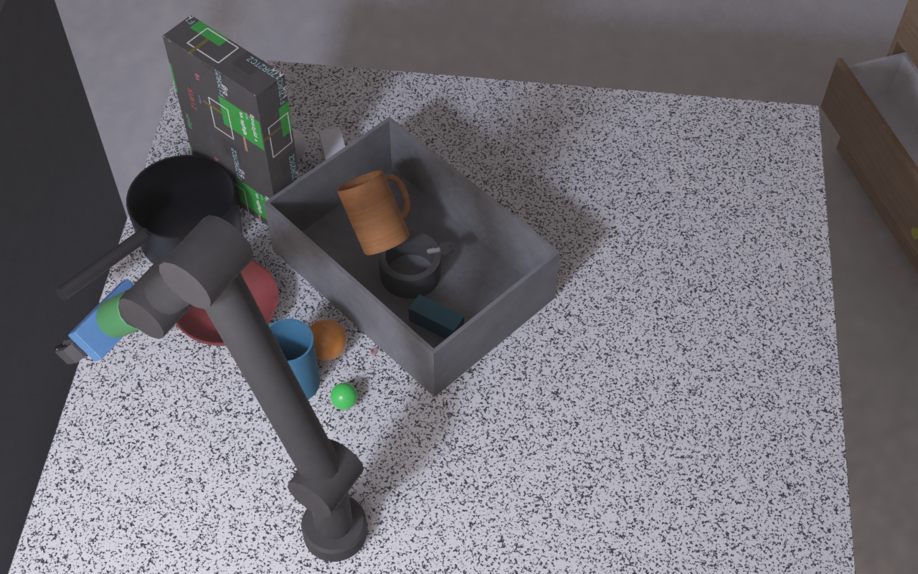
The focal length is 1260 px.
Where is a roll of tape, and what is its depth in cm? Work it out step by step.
Pixel: (412, 282)
Opposite edges: (409, 231), (409, 298)
Size in the image = 298 - 231 = 67 px
Actual size ≈ 10.8 cm
Depth = focal length · actual size / size in the image = 1260 · 10.8 / 67 = 203.1 cm
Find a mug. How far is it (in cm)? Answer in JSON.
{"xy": [375, 211], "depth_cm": 189.2}
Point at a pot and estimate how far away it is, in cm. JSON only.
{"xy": [166, 211], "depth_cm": 206.8}
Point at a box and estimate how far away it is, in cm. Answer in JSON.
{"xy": [234, 111], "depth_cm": 186.3}
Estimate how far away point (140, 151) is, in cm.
296.6
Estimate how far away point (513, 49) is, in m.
3.169
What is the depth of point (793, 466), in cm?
180.8
